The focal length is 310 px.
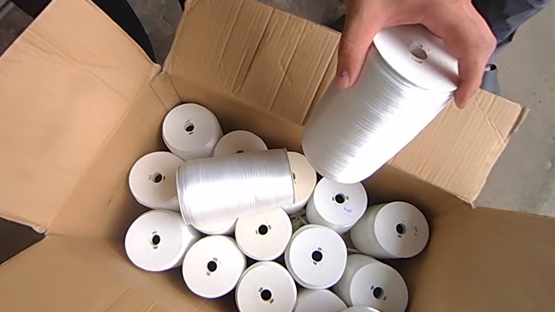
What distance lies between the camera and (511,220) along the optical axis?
354 mm

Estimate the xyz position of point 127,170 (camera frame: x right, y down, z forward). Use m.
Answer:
(-0.234, 0.022, 0.491)

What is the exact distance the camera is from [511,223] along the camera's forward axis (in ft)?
1.157

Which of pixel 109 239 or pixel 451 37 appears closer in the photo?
pixel 451 37

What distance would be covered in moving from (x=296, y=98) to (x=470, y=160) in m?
0.231

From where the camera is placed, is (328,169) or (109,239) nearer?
(328,169)

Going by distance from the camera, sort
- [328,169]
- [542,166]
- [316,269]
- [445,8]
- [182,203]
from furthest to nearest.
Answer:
[542,166], [316,269], [182,203], [328,169], [445,8]

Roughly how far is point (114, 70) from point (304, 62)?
0.241 metres

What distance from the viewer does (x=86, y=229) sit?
450 mm

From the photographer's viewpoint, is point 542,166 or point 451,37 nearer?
point 451,37

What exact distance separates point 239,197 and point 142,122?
0.196m

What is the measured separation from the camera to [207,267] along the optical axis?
472 millimetres

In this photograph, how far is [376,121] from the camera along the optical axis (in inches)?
10.15

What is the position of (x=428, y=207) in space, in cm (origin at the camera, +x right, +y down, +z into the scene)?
(22.4, 7.7, 46.8)

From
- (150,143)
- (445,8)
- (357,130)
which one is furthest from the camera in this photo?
(150,143)

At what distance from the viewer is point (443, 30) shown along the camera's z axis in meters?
0.223

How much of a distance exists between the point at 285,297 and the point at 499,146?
34.5 cm

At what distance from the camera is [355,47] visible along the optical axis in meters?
0.235

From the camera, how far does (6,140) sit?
0.341 metres

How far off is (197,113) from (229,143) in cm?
7.6

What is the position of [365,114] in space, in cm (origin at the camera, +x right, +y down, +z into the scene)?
(7.2, -3.4, 25.9)

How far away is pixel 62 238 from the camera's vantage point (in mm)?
384

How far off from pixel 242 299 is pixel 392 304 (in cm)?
21.4
